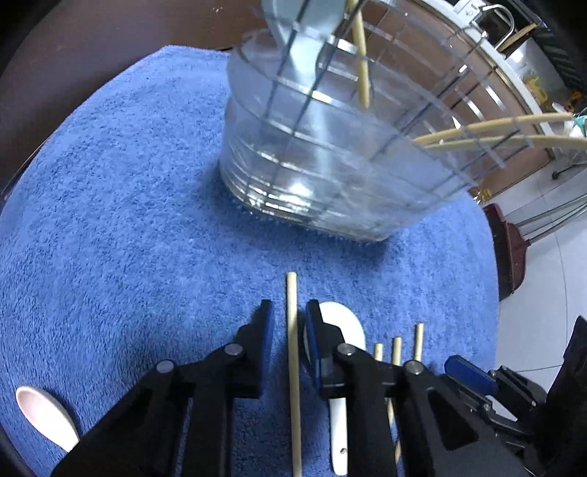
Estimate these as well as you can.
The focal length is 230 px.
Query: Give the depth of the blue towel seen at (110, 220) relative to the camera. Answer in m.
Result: Relative to the camera, the blue towel seen at (110, 220) sits at a depth of 0.11m.
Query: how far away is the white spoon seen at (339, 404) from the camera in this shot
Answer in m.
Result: The camera sees the white spoon seen at (339, 404) at a depth of 0.12m.
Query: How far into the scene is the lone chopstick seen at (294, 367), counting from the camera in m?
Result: As far as I can tell, the lone chopstick seen at (294, 367) is 0.12m from the camera.
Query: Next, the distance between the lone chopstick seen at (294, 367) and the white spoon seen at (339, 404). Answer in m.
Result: The straight-line distance between the lone chopstick seen at (294, 367) and the white spoon seen at (339, 404) is 0.04m.
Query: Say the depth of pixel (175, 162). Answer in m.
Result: Relative to the camera, pixel (175, 162) sits at a depth of 0.14m.
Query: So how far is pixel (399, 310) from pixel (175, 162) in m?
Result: Pixel (399, 310) and pixel (175, 162) are 0.20m apart.
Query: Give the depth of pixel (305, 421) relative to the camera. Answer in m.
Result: Pixel (305, 421) appears at a camera distance of 0.11m.
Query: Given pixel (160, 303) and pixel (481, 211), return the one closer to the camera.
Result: Looking at pixel (160, 303) and pixel (481, 211), the camera sits closer to pixel (160, 303).
